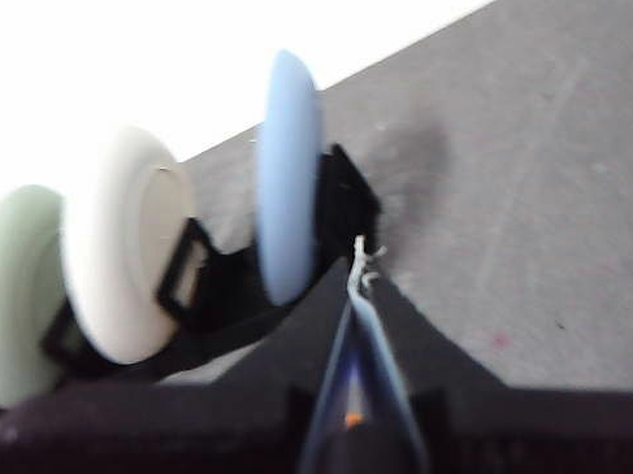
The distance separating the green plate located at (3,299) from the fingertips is 43.5 cm.
